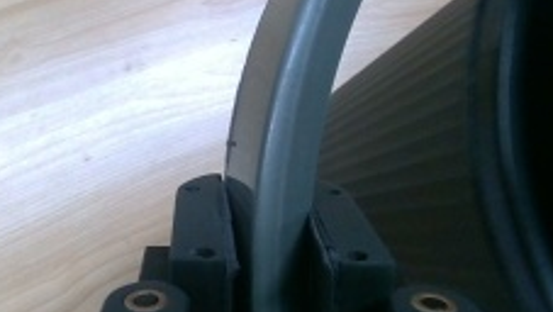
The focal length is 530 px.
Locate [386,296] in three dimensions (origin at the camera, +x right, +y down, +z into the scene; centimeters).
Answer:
(1.6, 2.1, 7.9)

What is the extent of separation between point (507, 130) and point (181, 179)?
0.266 metres

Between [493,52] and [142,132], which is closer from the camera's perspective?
[493,52]

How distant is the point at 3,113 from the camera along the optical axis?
0.373 metres

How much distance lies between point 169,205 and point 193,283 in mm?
338

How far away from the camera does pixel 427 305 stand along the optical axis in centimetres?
7.6

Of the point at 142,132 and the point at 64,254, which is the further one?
the point at 142,132

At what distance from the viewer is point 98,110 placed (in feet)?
1.306

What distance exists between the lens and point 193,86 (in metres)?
0.429

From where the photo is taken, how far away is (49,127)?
1.257 ft

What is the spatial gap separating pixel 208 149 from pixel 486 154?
0.846ft

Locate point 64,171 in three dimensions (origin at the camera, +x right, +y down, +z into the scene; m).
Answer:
(-0.159, 0.011, 0.382)

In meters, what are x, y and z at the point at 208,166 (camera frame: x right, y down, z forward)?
(-0.056, 0.009, 0.423)

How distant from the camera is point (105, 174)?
0.392m

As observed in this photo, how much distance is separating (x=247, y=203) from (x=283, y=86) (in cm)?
2.0

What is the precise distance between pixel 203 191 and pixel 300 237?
0.023 meters

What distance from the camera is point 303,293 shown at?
0.087 m

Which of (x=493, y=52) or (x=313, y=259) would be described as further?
(x=493, y=52)

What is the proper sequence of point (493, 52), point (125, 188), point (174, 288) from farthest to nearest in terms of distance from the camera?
point (125, 188) → point (493, 52) → point (174, 288)

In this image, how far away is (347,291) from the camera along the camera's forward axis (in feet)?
0.253

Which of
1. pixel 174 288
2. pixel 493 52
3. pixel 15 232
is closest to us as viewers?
pixel 174 288

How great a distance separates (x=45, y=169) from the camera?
1.236 feet

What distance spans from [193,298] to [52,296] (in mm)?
334
